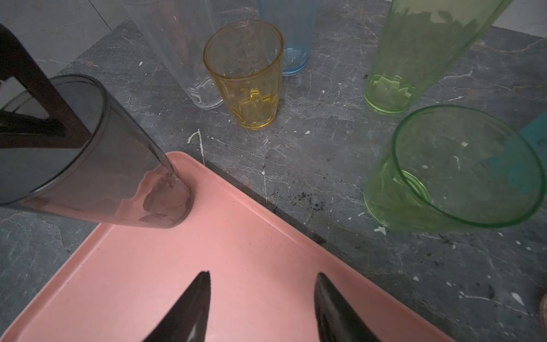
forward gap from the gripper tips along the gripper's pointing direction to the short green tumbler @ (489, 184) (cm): 6
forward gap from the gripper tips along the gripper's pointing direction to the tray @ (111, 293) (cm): 7
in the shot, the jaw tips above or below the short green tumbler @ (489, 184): below
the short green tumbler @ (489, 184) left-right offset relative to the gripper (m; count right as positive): 0.17
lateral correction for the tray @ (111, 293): left
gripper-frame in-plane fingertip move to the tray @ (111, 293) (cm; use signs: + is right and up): [-16, -11]
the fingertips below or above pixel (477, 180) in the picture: below
